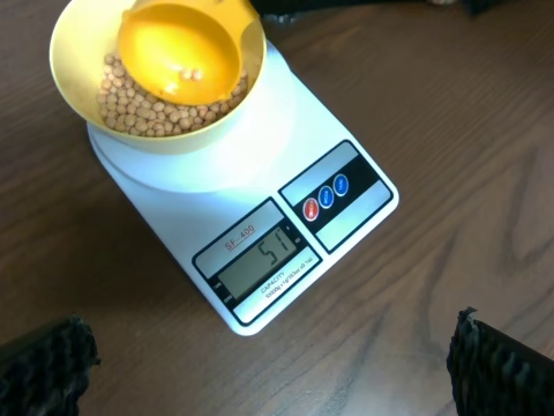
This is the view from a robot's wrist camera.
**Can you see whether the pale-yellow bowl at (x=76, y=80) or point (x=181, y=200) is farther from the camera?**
point (x=181, y=200)

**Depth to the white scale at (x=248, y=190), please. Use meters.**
0.253 meters

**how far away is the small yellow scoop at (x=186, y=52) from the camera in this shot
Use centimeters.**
22.4 centimeters

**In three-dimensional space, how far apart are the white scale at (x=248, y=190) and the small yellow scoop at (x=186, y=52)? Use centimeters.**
9.3 centimeters

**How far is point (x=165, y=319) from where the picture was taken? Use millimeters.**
242 millimeters

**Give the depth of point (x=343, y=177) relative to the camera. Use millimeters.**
268 millimeters

